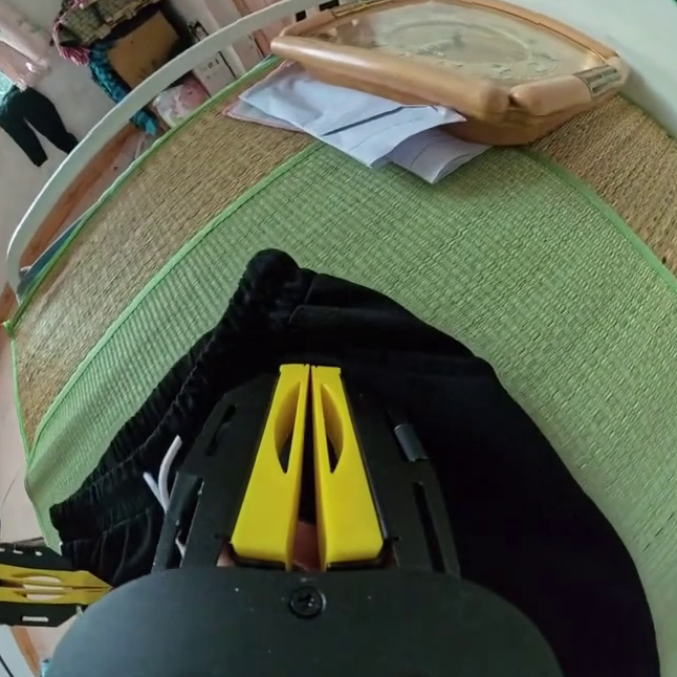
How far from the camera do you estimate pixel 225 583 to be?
0.130ft

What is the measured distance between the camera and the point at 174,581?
0.04 metres

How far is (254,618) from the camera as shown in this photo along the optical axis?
3.5 cm

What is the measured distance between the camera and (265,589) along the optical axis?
0.131ft

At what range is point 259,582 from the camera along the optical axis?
4.1cm

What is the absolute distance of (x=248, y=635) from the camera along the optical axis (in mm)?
32

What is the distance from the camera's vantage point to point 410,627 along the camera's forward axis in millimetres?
36

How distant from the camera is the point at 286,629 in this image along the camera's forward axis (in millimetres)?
34
